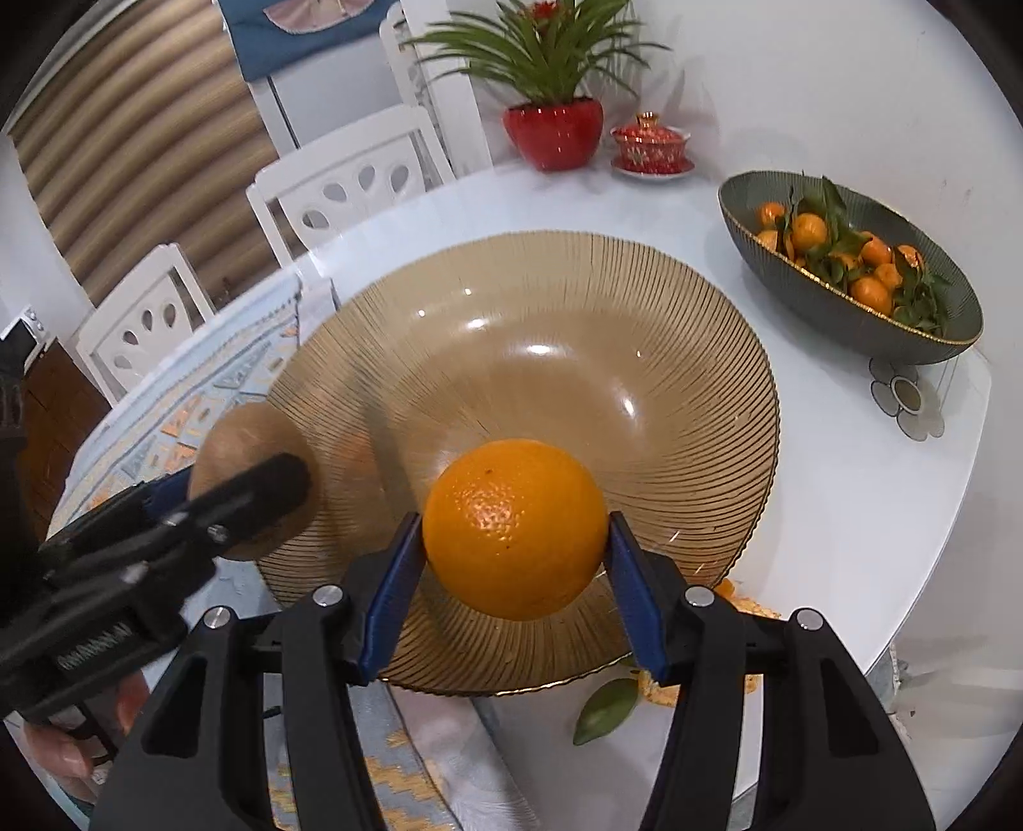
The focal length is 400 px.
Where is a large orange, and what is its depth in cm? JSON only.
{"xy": [513, 518], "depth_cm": 9.8}
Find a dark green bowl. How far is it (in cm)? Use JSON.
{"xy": [740, 188], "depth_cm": 27.5}
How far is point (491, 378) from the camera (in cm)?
26.0
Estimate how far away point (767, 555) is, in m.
0.165
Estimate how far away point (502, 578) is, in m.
0.096
